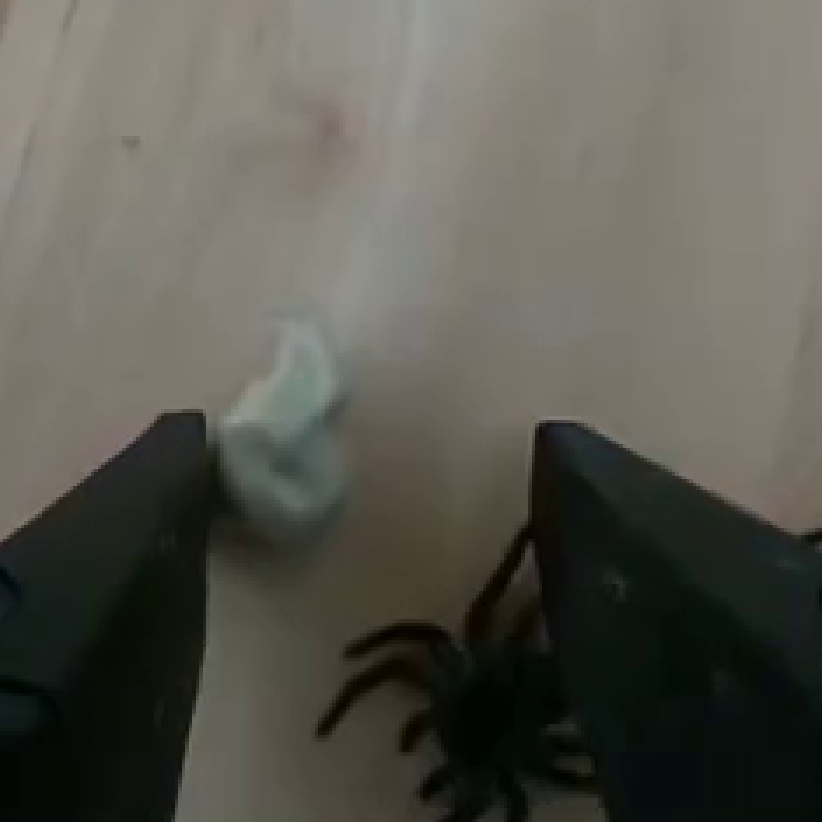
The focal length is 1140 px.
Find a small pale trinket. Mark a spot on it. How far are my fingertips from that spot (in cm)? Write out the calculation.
Where the fingertips would meet: at (377, 471), depth ~ 11.0 cm
Small pale trinket: at (288, 421), depth ~ 11.3 cm
Ahead = object depth - fingertip depth = 11.3 - 11.0 = 0.3 cm
Right of the fingertips ~ -0.8 cm
Down from the fingertips ~ -0.4 cm
Straight-line distance = sqrt(ahead**2 + right**2 + down**2) = sqrt(0.3**2 + (-0.8)**2 + (-0.4)**2) = 0.9 cm
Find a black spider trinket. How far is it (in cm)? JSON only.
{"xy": [491, 704], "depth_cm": 11.0}
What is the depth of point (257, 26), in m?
0.119
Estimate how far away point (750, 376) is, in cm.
11.7
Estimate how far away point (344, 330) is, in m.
0.115
